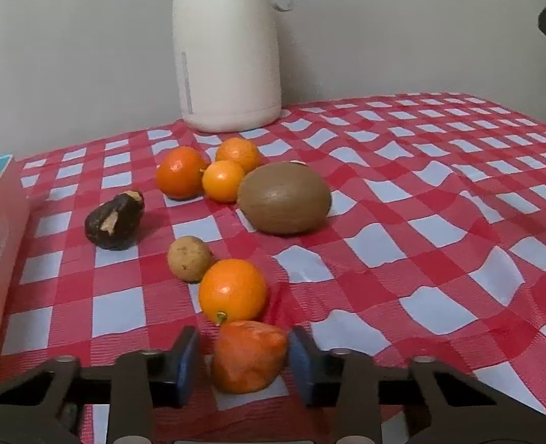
From this vantage point, how far off is the spot at (531, 279)? Answer in a sentence.

In camera coordinates, the spot at (531, 279) has a depth of 0.185 m.

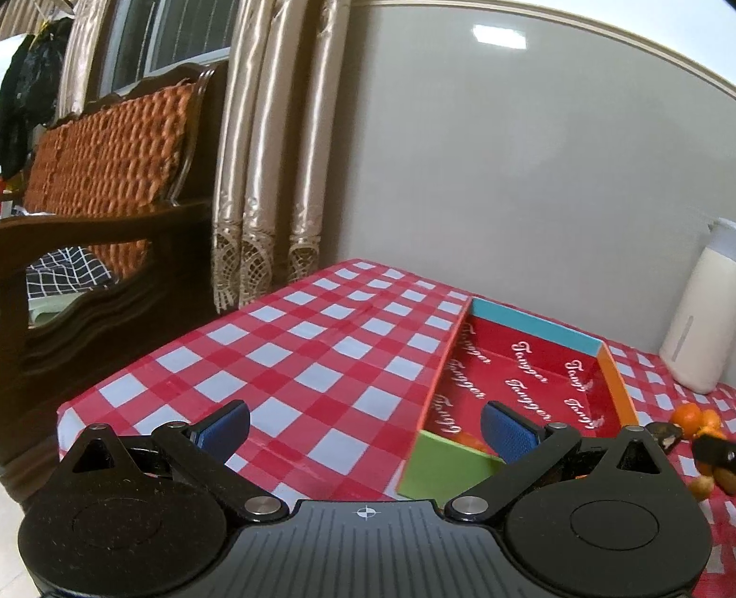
From this vantage point, how far off is the spot at (526, 283)? Answer in a sentence.

In camera coordinates, the spot at (526, 283) has a depth of 0.578 m.

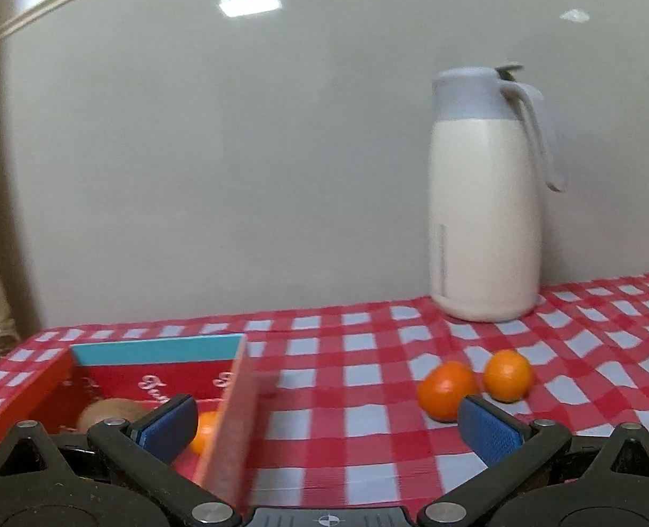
From this vantage point, how far off is the spot at (186, 323)? Answer in a sentence.

In camera coordinates, the spot at (186, 323) has a depth of 0.482 m.

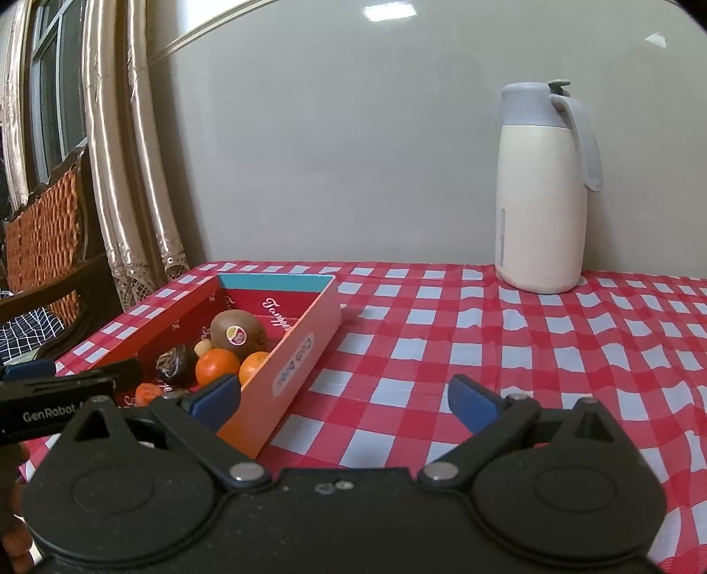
From this vantage point, how far off is the spot at (226, 236)? Answer in a sentence.

In camera coordinates, the spot at (226, 236) has a depth of 0.699 m.

